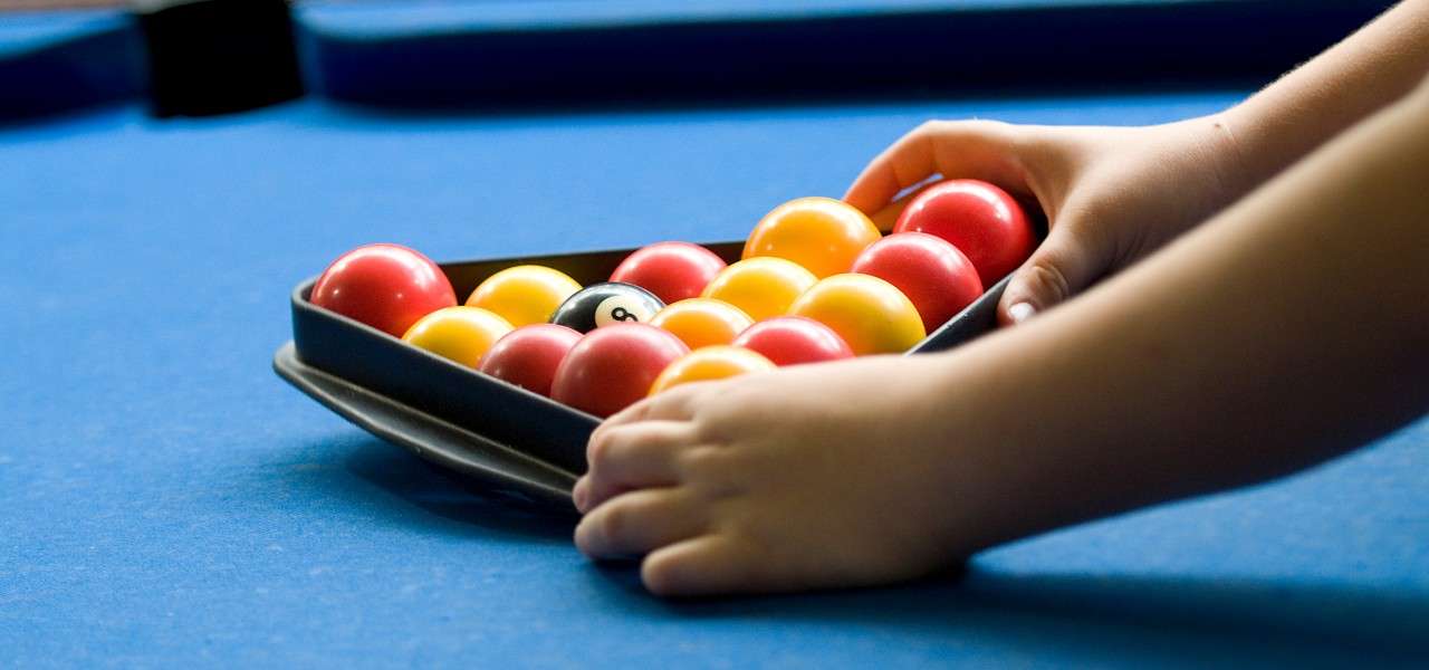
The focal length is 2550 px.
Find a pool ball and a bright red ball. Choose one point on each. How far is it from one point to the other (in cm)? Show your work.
Pool ball: at (974, 225), depth ≈ 100.8 cm
Bright red ball: at (383, 287), depth ≈ 97.9 cm
Difference in the image plane ≈ 23.1 cm
Depth difference = 100.8 - 97.9 = 2.9 cm
Distance = √(difference in the image plane² + depth difference²) = √(23.1² + 2.9²) = 23.3 cm
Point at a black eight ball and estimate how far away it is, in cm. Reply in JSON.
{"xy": [606, 306], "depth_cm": 95.0}
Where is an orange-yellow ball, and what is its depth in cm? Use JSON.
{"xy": [813, 235], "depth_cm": 102.1}
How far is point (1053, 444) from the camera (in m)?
0.72
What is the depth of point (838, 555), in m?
0.75
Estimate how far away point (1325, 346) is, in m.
0.69
